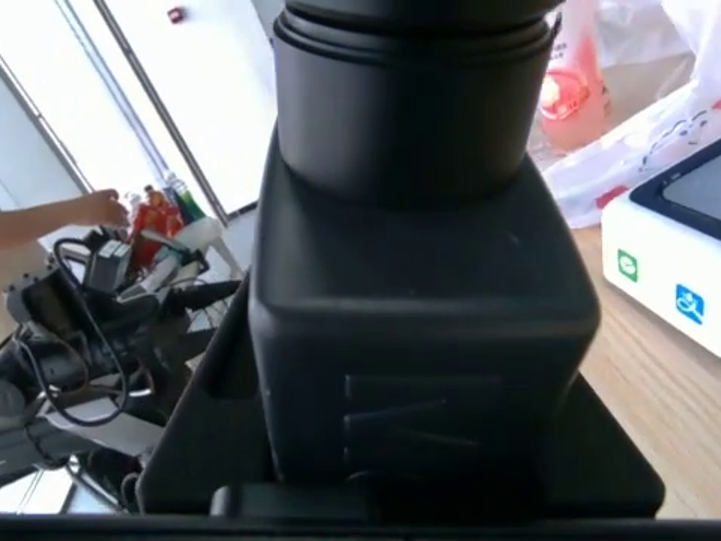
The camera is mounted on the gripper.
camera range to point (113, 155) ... 10 ft
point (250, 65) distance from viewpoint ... 10 ft
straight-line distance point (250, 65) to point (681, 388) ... 10 ft
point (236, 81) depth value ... 10 ft
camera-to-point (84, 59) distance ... 9 ft
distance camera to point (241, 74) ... 10 ft
